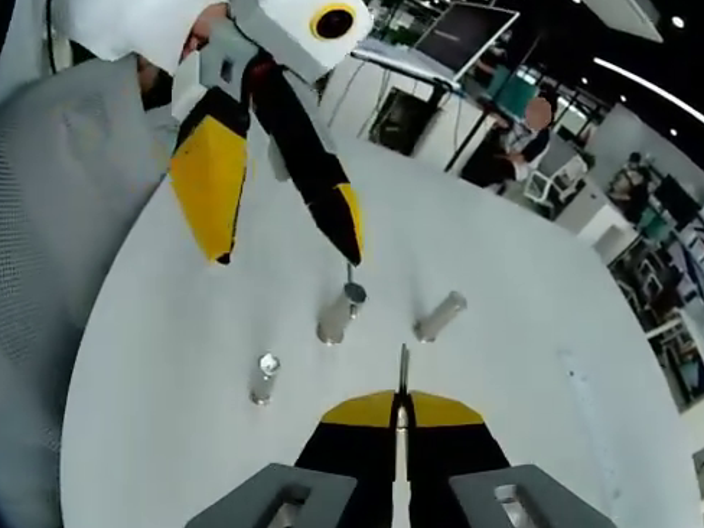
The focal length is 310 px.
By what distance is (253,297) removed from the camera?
0.265m

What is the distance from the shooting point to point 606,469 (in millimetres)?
242

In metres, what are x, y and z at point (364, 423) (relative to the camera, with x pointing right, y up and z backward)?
(0.003, -0.048, -0.084)

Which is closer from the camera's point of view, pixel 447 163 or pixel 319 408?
pixel 319 408

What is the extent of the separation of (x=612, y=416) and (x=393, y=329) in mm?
423

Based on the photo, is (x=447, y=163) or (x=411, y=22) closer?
(x=447, y=163)

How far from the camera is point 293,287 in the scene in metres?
0.290

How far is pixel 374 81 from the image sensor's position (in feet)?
3.683

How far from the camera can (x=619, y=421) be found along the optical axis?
0.314 m

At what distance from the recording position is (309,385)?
0.756 feet

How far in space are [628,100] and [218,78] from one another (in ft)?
21.596

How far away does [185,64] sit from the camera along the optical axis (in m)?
0.100

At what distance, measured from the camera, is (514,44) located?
1.419 metres

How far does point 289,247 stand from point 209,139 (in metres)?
0.237

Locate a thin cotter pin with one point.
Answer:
(403, 370)

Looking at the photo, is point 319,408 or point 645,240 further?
point 645,240

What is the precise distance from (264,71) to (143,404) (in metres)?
0.239

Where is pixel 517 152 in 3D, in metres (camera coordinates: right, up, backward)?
(1.251, 0.866, -1.994)
